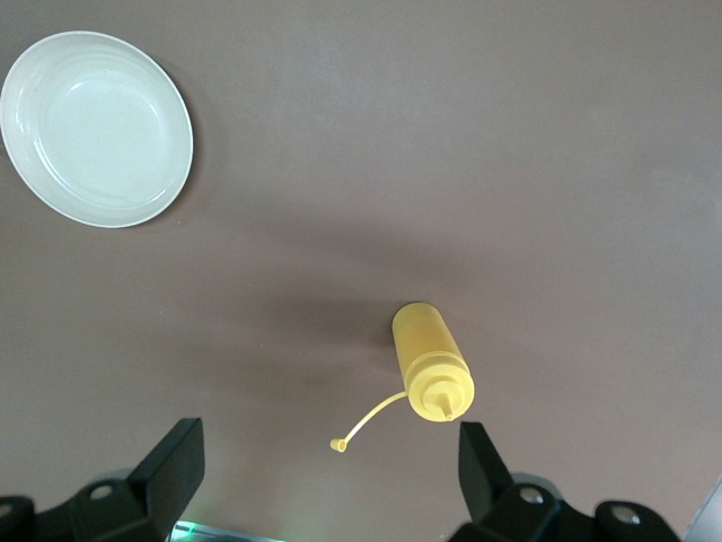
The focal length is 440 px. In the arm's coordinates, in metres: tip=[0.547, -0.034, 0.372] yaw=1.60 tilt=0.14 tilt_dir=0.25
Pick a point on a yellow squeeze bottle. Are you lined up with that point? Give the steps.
Yellow squeeze bottle: at (434, 372)
Spot straight below the gripper: (342, 246)
Gap right in the picture ~ 0.084 m
Gap up in the picture ~ -0.086 m
Picture right, in the arm's axes = (cos(yaw), sin(yaw)) = (cos(1.60), sin(1.60)) = (-0.029, 1.000)
Picture up, in the arm's axes = (-sin(yaw), cos(yaw)) = (-1.000, -0.029)
Move = gap right * picture right + gap up * picture up = 0.084 * (-0.029, 1.000) + (-0.086) * (-1.000, -0.029) = (0.084, 0.086) m
New position = tip + move = (0.547, -0.034) + (0.084, 0.086) = (0.631, 0.052) m
Distance to move = sqrt(0.084**2 + 0.086**2) = 0.120 m
Lined up (within 0.02 m)? 0.120 >= 0.02, so no
